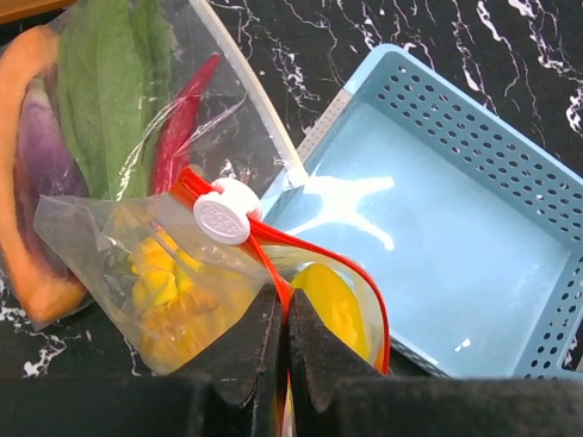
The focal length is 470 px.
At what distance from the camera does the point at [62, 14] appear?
approx. 40.2 centimetres
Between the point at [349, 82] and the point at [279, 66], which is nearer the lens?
the point at [349, 82]
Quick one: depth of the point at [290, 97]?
approx. 46.6 centimetres
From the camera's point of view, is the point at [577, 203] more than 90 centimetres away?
nope
